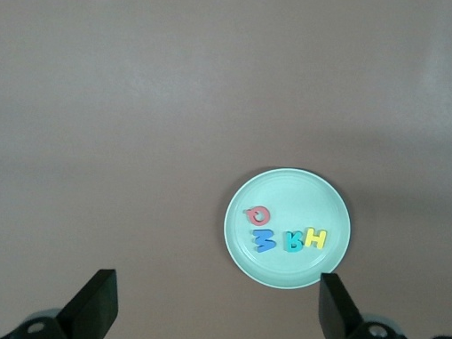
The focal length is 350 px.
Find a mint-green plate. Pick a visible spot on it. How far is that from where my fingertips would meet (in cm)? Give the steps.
Where the fingertips would meet: pixel (219, 289), depth ≈ 16.4 cm
Mint-green plate: pixel (300, 200), depth ≈ 56.3 cm
Forward = object depth - fingertip depth = 56.3 - 16.4 = 39.9 cm
Right of the fingertips ≈ 10.8 cm
Down from the fingertips ≈ 0.5 cm
Total distance = sqrt(forward^2 + right^2 + down^2) = sqrt(39.9^2 + 10.8^2 + 0.5^2) = 41.3 cm
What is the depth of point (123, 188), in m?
0.58
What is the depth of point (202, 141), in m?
0.57
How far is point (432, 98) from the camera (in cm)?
53.1
